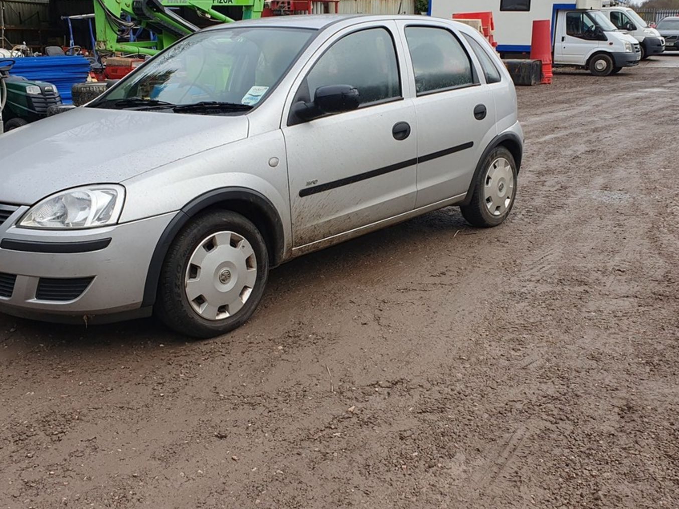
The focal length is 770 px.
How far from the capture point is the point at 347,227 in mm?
5017

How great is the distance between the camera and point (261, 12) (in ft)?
53.1

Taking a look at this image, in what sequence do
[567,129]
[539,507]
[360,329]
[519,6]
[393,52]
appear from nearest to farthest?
[539,507] → [360,329] → [393,52] → [567,129] → [519,6]

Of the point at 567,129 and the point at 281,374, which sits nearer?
the point at 281,374

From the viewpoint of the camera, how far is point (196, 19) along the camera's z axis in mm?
17190

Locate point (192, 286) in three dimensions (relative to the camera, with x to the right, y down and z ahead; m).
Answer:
(-0.79, 0.17, 4.13)

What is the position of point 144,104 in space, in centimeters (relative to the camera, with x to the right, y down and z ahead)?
(-126, -97, 495)

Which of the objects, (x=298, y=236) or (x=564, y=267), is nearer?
(x=298, y=236)

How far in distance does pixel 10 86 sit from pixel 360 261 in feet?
22.0

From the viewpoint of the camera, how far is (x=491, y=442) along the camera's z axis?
10.9ft

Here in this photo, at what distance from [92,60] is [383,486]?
13578mm

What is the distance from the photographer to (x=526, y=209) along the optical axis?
7.29 meters

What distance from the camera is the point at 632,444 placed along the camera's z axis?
3.28 m

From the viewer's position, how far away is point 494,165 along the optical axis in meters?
6.35

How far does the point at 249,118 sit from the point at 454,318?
5.58ft

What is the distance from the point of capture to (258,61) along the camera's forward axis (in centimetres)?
491

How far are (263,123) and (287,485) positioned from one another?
86.3 inches

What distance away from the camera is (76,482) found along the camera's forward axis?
3.03m

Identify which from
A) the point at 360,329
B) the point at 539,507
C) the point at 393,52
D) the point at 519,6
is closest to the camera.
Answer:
the point at 539,507

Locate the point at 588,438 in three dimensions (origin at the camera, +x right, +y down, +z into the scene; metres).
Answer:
(1.08, 0.79, 3.33)

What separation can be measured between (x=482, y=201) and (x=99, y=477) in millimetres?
4088

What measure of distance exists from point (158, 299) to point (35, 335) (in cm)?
83

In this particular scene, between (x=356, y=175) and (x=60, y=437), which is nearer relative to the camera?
(x=60, y=437)
